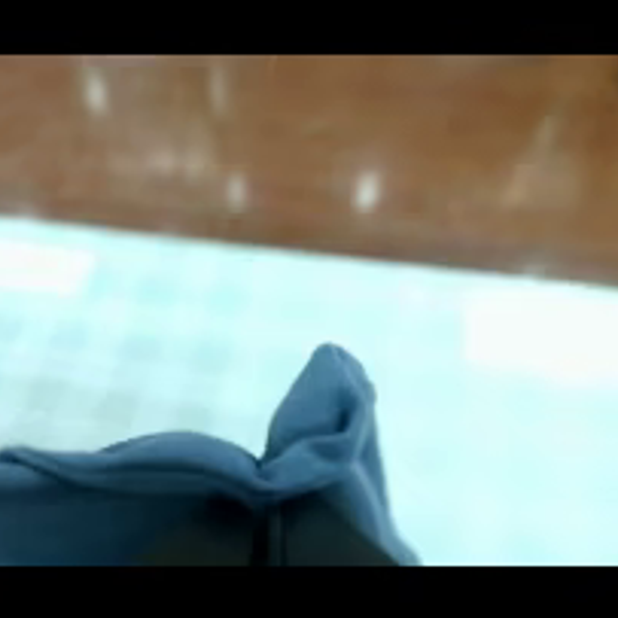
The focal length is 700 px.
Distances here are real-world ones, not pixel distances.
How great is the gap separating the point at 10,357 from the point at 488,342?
51.6 cm

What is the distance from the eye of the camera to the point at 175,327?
76.6 centimetres

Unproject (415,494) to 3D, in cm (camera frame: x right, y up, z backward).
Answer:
(10.0, -17.4, -65.5)

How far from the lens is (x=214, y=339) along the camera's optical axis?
75.7 centimetres

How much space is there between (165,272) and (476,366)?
364mm

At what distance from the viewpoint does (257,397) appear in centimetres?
71.8

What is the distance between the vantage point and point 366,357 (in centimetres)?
74.6

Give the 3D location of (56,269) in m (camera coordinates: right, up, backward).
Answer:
(-0.298, 0.047, -0.808)

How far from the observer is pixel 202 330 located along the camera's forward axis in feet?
2.51

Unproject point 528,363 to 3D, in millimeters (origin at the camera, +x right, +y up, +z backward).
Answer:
(227, -57, -741)

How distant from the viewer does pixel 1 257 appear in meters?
0.81

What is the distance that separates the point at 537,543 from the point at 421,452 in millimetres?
128

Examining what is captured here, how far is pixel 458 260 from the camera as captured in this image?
2.700 feet

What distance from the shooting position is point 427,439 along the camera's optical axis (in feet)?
2.26

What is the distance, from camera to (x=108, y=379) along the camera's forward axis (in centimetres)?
72.6

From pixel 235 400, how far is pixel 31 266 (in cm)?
30.7

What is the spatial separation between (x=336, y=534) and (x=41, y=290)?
72.5cm
